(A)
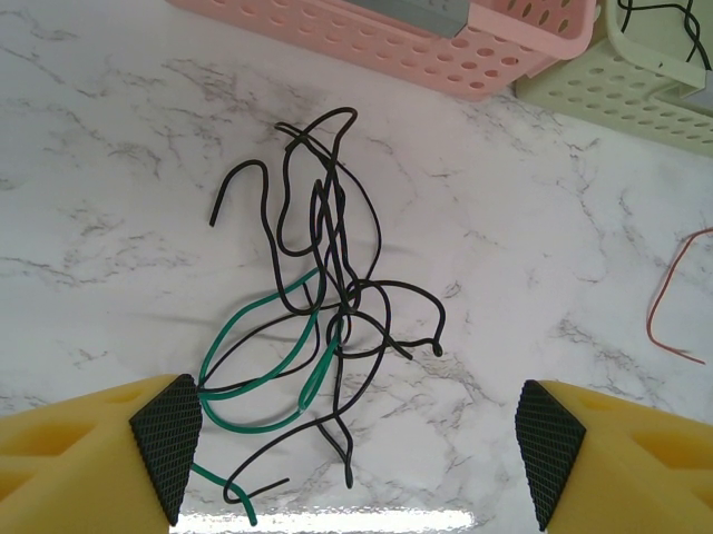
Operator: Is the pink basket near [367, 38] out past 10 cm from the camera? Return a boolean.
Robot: true
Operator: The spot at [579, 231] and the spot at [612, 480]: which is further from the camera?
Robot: spot at [579, 231]
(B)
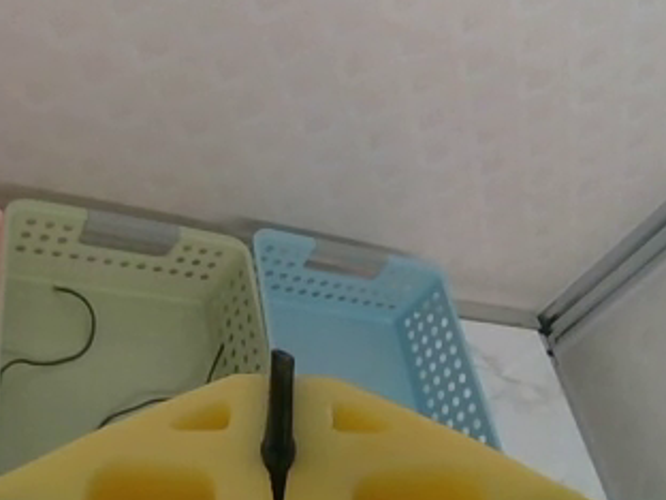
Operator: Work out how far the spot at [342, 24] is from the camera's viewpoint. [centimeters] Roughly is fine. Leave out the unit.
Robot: 61
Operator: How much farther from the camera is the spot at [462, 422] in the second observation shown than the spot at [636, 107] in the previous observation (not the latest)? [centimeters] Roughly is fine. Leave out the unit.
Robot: 49
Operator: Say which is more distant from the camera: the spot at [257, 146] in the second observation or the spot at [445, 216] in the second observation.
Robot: spot at [445, 216] in the second observation
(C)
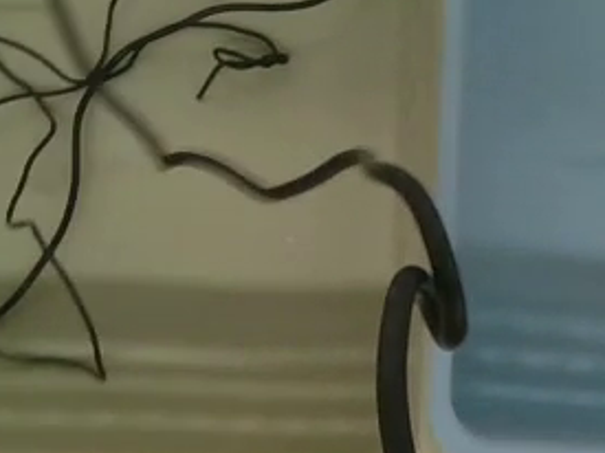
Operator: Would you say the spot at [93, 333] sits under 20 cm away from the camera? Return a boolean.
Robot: false
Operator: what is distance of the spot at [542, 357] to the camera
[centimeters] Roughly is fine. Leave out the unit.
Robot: 28
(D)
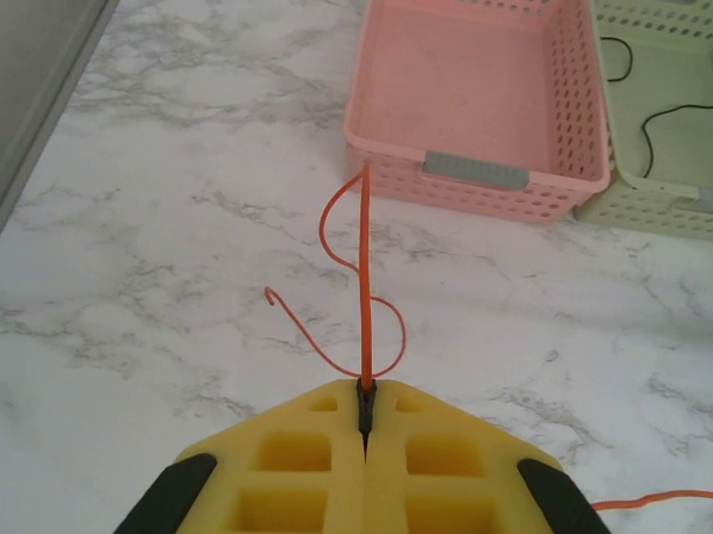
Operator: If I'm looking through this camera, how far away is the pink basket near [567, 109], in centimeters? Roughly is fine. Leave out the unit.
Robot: 44
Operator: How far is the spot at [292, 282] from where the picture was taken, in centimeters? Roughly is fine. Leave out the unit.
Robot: 39
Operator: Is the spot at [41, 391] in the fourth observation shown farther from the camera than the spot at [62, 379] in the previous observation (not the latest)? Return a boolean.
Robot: true
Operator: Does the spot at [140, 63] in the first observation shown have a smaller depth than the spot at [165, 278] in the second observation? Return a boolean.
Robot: true
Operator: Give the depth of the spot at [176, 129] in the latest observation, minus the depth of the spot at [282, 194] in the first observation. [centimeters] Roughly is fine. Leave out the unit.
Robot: 20
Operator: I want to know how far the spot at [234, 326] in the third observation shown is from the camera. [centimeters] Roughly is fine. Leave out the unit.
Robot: 29
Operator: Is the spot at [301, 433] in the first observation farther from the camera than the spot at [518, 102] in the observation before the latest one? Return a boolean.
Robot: false
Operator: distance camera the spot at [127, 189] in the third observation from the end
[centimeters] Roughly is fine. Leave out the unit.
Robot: 72
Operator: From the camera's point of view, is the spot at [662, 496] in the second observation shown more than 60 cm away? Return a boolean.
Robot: true
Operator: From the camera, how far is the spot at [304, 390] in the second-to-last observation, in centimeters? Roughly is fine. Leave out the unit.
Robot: 29
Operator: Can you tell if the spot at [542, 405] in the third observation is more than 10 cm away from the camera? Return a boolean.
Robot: true
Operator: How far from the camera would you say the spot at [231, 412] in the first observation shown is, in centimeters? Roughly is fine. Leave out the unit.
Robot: 22
